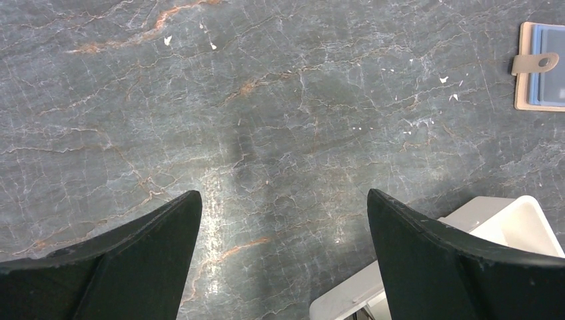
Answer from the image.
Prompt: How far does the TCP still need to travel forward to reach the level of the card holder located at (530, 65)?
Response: Roughly 8.0 inches.

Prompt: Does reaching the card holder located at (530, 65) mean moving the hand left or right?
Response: Right, judging by the image.

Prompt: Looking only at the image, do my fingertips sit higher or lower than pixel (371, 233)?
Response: In the image, the fingertips appear higher than pixel (371, 233).

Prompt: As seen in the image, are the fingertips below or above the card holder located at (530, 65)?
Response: In the image, the fingertips are below the card holder located at (530, 65).

